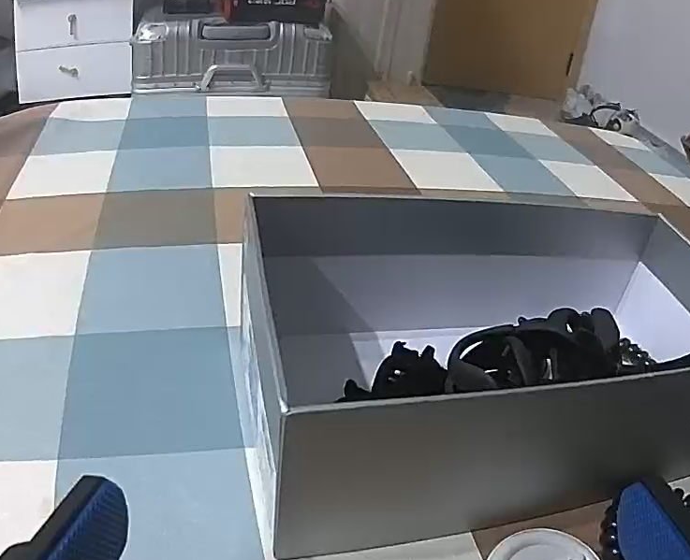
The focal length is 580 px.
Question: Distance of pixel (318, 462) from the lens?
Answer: 12.5 cm

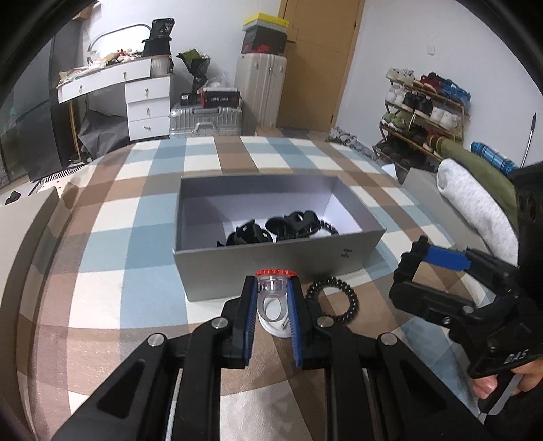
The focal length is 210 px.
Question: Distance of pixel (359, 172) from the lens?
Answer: 42.9 cm

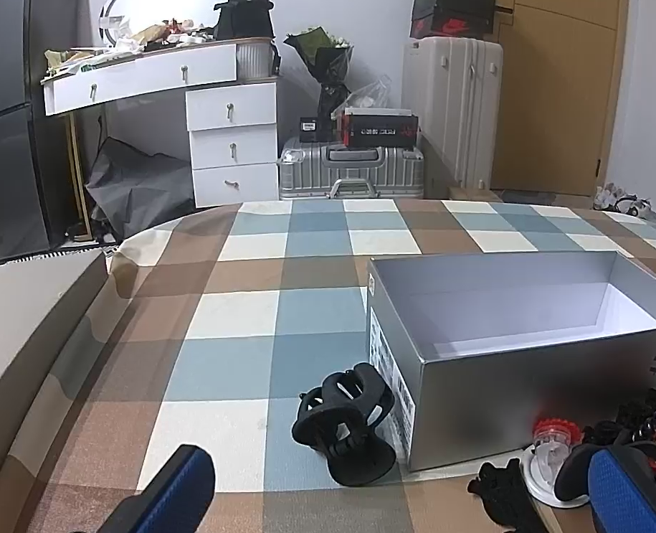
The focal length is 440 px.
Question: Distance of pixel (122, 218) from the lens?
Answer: 167.7 cm

